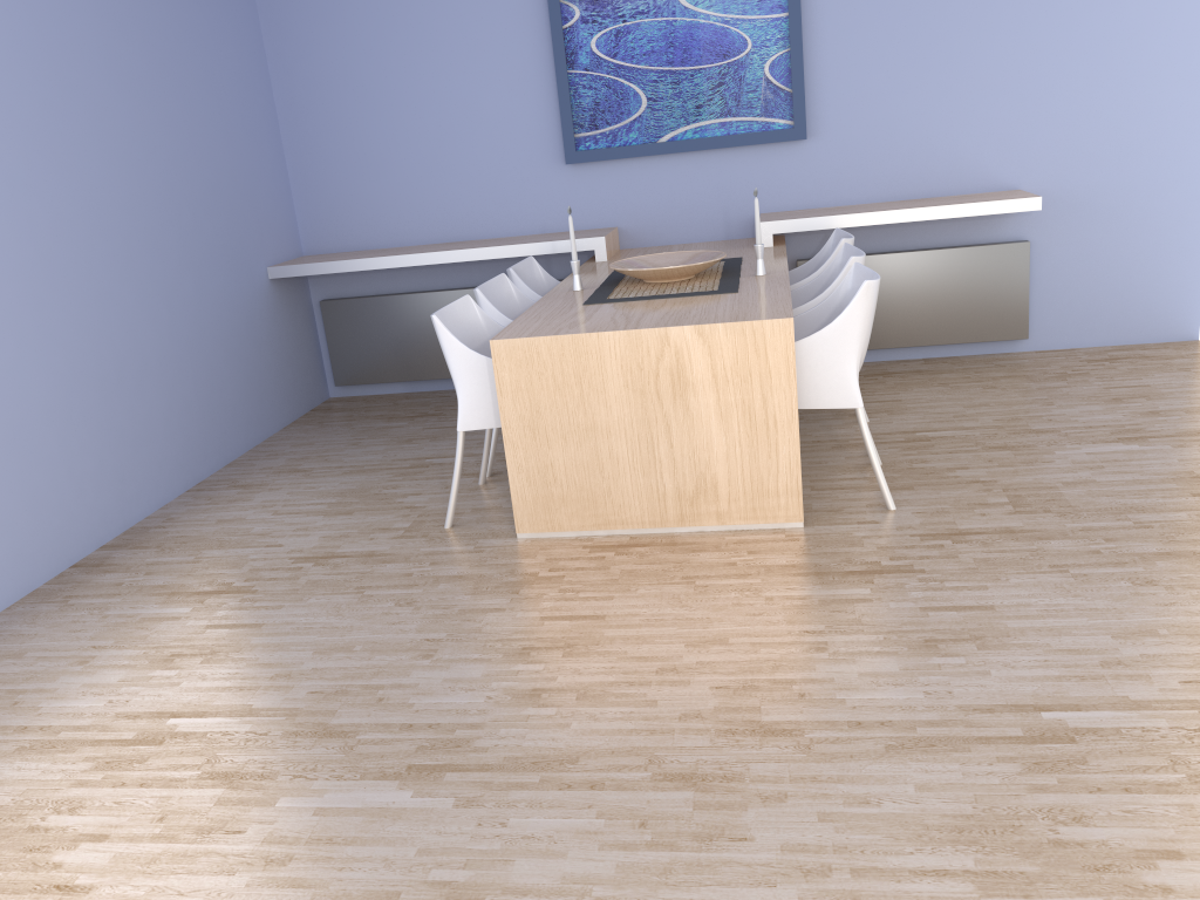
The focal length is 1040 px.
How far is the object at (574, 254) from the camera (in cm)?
432.1
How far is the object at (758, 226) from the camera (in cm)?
418.4
